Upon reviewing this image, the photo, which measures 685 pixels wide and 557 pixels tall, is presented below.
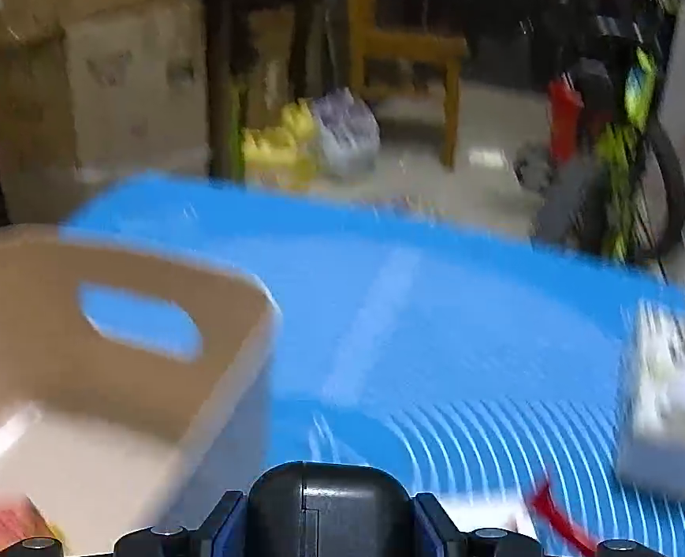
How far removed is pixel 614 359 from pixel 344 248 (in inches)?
10.03

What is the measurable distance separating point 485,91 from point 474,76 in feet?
0.38

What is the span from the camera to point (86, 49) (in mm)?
863

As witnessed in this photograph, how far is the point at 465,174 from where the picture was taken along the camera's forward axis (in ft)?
6.44

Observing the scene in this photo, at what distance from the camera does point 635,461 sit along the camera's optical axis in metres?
0.30

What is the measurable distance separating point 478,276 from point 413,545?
1.345 ft

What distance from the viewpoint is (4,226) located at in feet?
3.58

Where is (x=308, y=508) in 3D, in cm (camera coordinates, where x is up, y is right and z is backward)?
(-4.7, -0.7, -11.5)

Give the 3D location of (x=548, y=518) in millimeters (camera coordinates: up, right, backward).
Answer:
(-121, 108, -273)

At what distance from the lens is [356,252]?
20.96 inches

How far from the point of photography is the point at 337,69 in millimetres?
1976

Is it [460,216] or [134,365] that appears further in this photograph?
[460,216]

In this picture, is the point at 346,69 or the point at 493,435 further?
the point at 346,69

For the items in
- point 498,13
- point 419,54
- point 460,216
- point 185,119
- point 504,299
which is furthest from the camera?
point 498,13

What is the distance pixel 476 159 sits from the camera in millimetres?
2097

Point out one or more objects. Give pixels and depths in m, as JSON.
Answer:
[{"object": "black case", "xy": [327, 547], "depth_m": 0.110}]

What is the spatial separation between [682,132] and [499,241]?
50.41 inches

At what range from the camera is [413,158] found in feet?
6.72
